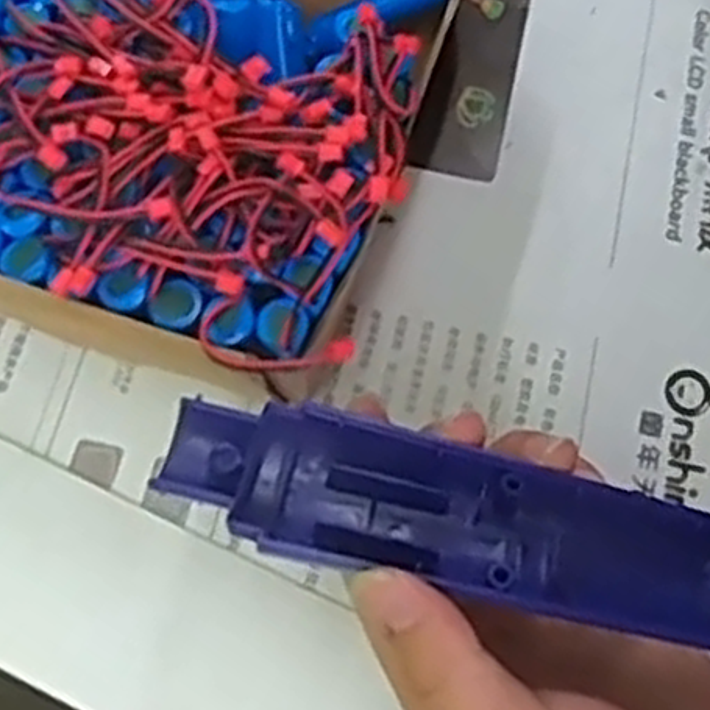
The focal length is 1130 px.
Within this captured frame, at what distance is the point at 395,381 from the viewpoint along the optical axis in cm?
36.3

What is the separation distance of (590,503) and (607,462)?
6.2 centimetres

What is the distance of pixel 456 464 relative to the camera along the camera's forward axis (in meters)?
0.297

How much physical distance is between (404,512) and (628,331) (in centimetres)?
10.6

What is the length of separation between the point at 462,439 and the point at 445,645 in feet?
0.171

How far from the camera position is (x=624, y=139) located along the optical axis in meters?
0.376

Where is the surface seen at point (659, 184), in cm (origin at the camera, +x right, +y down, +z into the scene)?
(10.2, -5.7, 37.2)

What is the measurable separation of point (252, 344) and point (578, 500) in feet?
0.316

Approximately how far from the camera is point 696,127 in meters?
0.377

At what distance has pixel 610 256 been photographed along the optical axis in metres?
0.366

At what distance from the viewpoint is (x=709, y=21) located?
1.271 ft

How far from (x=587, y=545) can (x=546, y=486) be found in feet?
0.056

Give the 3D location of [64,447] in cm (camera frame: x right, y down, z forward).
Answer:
(-8.7, 2.6, 36.0)

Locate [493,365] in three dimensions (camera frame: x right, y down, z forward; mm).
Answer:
(44, 3, 362)

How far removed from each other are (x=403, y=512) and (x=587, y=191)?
135mm

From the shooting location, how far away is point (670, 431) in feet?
1.160

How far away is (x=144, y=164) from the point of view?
1.051 ft

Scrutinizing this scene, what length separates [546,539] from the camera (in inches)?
11.51
